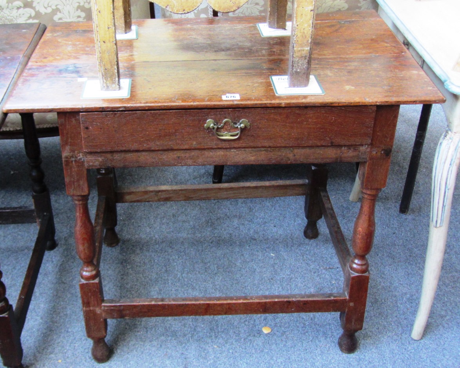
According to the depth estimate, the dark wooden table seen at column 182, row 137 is one hundred sixty-seven centimetres from the camera.
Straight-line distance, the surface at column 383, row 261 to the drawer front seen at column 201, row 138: seventy-nine centimetres.
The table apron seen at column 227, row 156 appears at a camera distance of one hundred seventy-one centimetres.
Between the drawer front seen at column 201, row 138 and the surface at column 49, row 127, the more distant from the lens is the surface at column 49, row 127.
